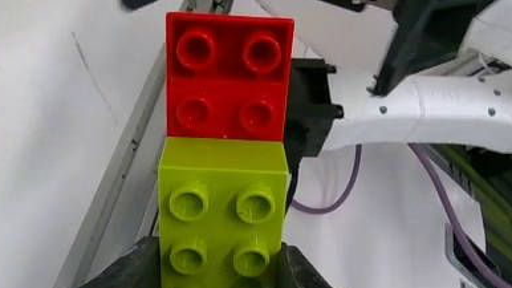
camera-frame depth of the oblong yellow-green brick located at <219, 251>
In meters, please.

about 0.13 m

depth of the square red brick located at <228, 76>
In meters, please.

about 0.14 m

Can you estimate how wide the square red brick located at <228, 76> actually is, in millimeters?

about 32 mm

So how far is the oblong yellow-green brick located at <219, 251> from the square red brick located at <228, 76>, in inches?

about 2 in

